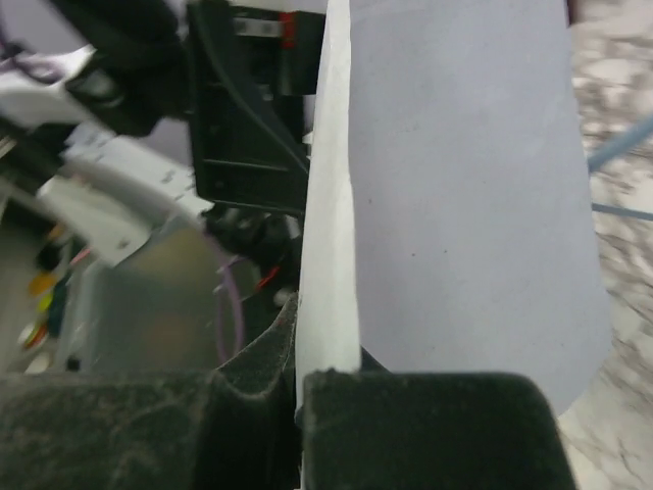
- Length of the straight line joining the surface at (586, 107) and the surface at (18, 272)? Tell me briefly.
- Straight line: 125.9 inches.
- How far into the scene is the surface at (84, 200), counting from the camera? Tell me briefly.
- About 30.4 inches from the camera.
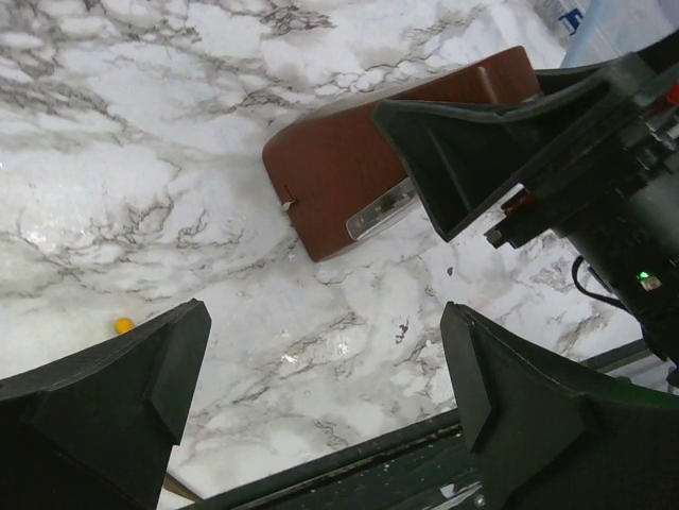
- Length of the straight line joining the surface at (50, 136) and the surface at (664, 143)? Tell me briefly.
- Straight line: 13.2 inches.
- How far into the scene is the surface at (195, 168), counting from the camera? Tell me briefly.
- About 12.5 inches from the camera.
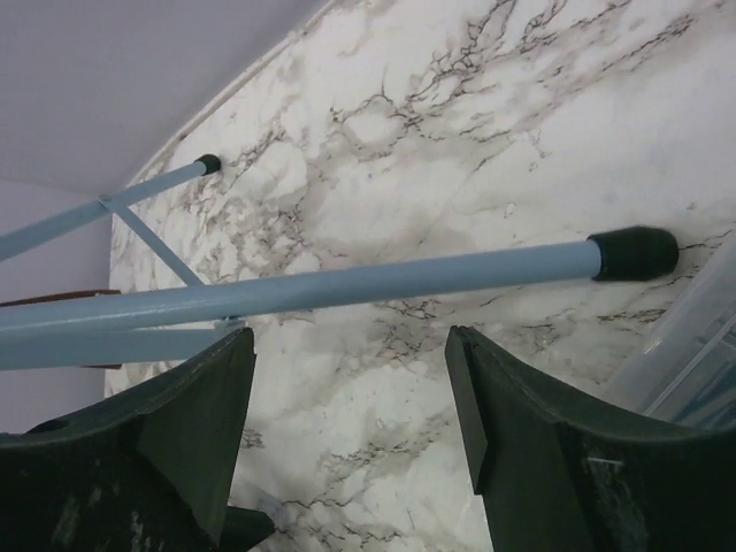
- Length of the straight line joining the surface at (259, 413) and the surface at (589, 411)? Tell me briefly.
- Straight line: 13.0 inches.
- How far into the scene is the surface at (589, 411), counting from the camera? Tell me briefly.
- About 3.1 inches from the camera.
